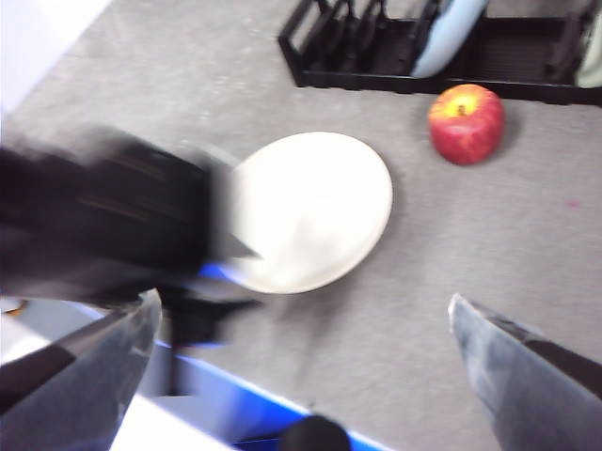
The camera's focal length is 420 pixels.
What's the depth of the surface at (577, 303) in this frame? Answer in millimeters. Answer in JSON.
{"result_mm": 344}
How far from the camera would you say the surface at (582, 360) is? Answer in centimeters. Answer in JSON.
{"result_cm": 9.3}
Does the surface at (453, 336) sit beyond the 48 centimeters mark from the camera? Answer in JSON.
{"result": false}
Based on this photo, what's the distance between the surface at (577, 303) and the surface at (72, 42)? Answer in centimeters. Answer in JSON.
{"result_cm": 97.7}
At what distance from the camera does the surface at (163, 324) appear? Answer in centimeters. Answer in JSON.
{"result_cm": 25.8}
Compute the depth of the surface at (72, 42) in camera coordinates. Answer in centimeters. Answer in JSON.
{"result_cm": 87.0}
